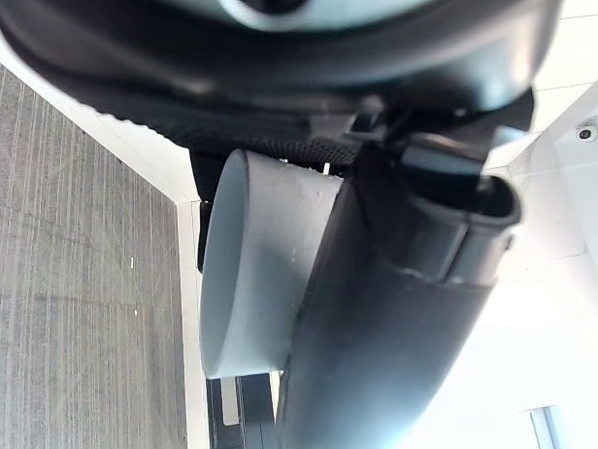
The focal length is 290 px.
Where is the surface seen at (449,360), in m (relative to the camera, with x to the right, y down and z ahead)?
(0.036, 0.032, 0.067)

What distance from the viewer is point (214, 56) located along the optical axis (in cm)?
4.5

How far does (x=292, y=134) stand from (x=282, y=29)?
1.6cm

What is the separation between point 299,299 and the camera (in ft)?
0.295

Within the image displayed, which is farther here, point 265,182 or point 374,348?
point 265,182

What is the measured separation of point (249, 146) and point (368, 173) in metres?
0.053

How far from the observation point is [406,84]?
0.156 ft

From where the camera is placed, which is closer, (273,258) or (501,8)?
(501,8)

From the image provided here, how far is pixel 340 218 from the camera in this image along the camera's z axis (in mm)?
65

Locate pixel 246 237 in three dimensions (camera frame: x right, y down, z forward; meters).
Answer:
(-0.016, 0.004, 0.086)

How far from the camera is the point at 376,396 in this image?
69 mm

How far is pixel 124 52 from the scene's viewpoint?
46mm

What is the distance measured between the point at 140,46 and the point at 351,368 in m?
0.074

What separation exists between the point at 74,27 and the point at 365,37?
5.9cm

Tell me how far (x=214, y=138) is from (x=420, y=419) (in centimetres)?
10.2

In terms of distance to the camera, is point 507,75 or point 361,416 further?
point 361,416

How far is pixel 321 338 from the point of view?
0.230 feet

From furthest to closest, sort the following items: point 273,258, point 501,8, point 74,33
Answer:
point 273,258 > point 74,33 > point 501,8

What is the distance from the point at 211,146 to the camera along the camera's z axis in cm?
10.7

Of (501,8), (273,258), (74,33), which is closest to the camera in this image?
(501,8)

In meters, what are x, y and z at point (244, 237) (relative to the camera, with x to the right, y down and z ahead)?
(-0.016, 0.004, 0.086)

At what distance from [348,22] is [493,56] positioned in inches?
0.89

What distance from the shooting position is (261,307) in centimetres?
8.8
